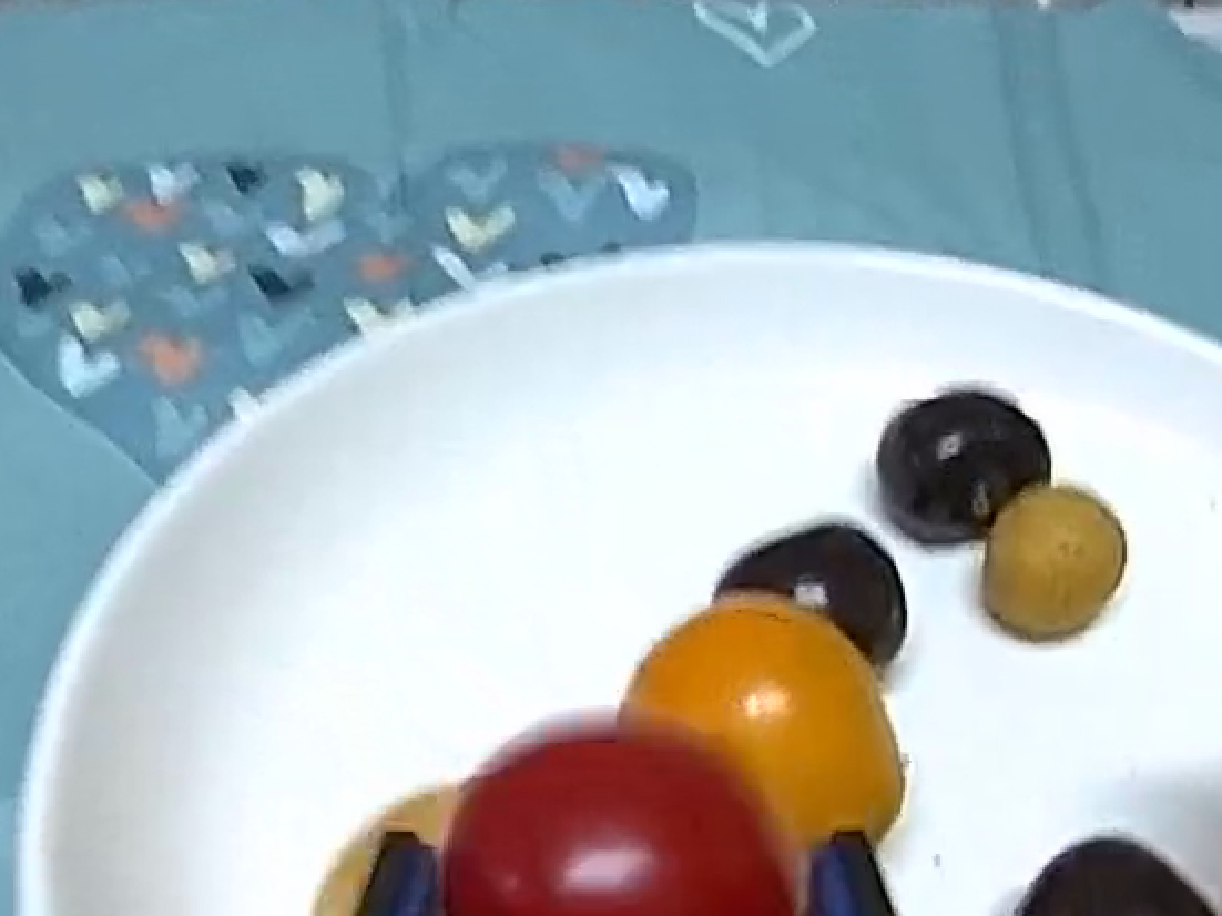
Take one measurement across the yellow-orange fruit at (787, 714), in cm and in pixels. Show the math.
True span: about 3.9 cm
Edges: (674, 629), (901, 799)
Span in pixels = sqrt((901 - 674)^2 + (799 - 629)^2) = 284 px
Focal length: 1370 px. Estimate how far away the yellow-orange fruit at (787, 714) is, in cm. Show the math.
Depth = focal length * true span / span in pixels = 1370 * 3.9 / 284 = 18.8 cm
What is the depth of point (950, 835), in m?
0.207
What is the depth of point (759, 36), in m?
0.440
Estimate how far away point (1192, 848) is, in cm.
20.5
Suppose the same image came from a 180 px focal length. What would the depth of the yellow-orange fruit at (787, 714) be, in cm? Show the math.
Depth = focal length * true span / span in pixels = 180 * 3.9 / 284 = 2.5 cm
